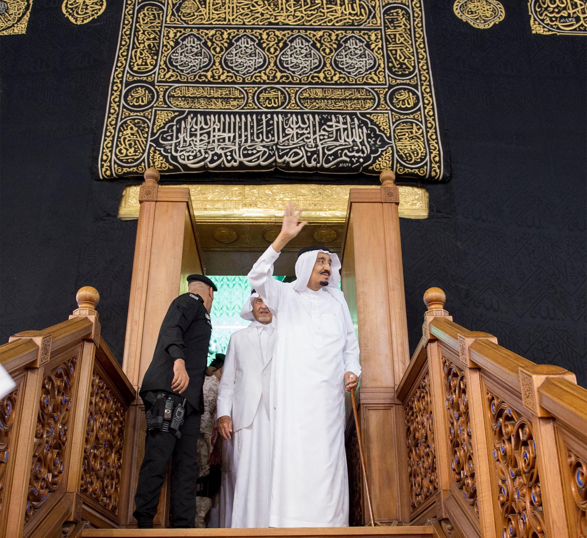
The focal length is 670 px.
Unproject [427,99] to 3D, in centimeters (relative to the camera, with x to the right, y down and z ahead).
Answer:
(113, -143, 565)

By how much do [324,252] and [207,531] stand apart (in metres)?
1.87

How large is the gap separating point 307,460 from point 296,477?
10 cm

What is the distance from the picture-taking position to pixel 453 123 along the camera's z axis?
5.57 meters

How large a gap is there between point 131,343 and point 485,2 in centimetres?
459

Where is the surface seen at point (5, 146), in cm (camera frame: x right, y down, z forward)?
(-233, -99, 540)

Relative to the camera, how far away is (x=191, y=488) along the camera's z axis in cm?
326

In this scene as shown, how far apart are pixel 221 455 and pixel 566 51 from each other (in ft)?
15.0

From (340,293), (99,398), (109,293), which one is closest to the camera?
(99,398)

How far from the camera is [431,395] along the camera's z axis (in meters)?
2.86

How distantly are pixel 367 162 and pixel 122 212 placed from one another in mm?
1950

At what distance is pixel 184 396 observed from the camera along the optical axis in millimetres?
3299

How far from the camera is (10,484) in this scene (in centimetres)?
216

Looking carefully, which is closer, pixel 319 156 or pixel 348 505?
pixel 348 505

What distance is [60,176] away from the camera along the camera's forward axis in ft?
17.3

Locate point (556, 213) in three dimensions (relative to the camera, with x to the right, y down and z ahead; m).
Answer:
(2.04, -0.43, 5.20)

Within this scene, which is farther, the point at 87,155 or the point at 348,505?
the point at 87,155

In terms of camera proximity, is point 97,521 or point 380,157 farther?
point 380,157

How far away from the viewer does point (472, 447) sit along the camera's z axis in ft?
7.47

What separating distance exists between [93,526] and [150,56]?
418 cm

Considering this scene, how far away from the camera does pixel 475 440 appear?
225cm

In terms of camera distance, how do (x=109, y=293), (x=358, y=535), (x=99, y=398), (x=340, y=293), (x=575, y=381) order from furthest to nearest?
(x=109, y=293) → (x=340, y=293) → (x=99, y=398) → (x=358, y=535) → (x=575, y=381)

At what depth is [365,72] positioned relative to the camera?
18.8 feet
